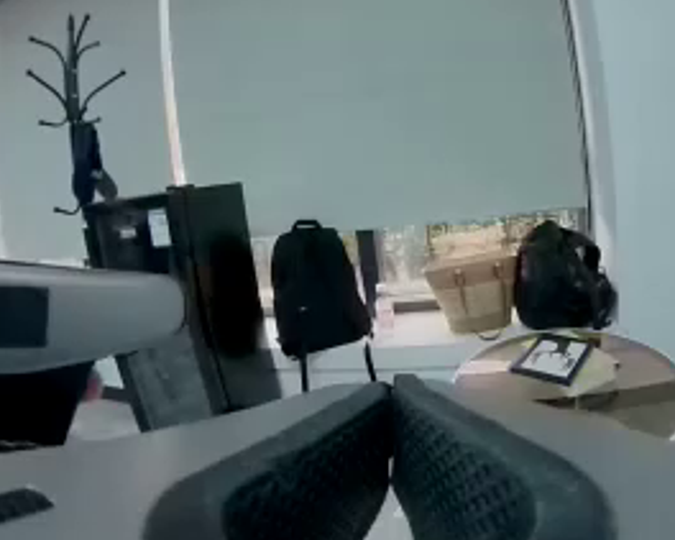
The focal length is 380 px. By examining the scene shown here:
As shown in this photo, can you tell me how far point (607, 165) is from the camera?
1143 mm

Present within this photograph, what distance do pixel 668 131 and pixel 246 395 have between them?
180.3cm

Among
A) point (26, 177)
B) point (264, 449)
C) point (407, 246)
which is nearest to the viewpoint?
point (264, 449)

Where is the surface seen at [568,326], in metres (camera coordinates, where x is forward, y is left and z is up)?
(1.226, -0.795, -0.224)

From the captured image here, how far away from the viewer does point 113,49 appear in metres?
1.789

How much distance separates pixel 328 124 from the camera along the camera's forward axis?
1.553m

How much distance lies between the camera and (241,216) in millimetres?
1522

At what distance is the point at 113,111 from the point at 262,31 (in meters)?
0.970

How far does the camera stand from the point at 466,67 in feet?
4.361

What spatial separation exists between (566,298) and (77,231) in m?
2.434

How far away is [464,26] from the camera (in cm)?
128.5

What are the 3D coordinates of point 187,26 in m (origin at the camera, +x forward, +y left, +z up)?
(1.631, 0.777, 1.157)

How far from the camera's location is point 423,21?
1.325 m

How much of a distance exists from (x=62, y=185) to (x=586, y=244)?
8.718 ft

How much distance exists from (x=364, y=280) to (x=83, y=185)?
122.3 cm

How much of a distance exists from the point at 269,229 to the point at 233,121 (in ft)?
1.718

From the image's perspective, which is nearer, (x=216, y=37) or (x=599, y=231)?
(x=599, y=231)

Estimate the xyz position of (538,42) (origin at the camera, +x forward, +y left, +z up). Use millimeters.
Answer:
(1221, -787, 879)

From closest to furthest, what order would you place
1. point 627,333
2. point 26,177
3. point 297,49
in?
1. point 627,333
2. point 297,49
3. point 26,177

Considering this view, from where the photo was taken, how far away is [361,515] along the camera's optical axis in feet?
0.330

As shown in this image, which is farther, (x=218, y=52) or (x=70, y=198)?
(x=70, y=198)

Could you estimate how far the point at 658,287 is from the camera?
1125mm

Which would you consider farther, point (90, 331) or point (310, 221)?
point (310, 221)
